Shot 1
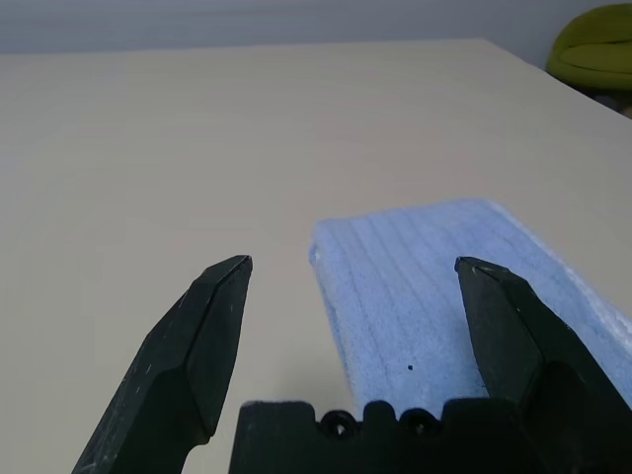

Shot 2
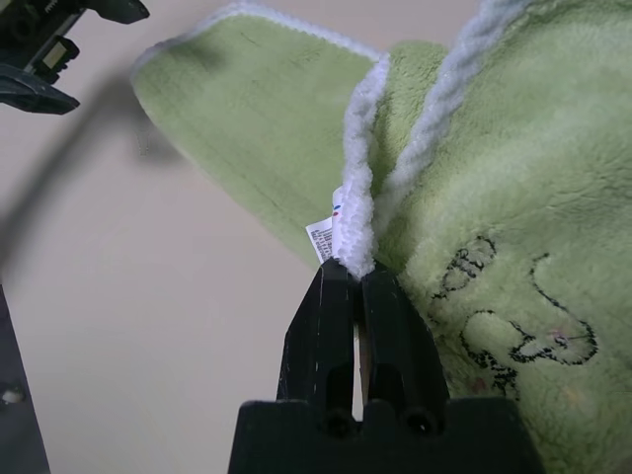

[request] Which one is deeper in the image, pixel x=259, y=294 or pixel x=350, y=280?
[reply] pixel x=259, y=294
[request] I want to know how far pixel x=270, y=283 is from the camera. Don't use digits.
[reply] twenty-one centimetres
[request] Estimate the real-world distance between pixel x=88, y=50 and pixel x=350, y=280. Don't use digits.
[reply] fifty-two centimetres
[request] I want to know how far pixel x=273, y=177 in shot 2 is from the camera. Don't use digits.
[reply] twenty-four centimetres
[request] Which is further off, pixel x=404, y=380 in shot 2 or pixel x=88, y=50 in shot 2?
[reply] pixel x=88, y=50 in shot 2
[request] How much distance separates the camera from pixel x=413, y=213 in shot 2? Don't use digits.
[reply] sixteen centimetres
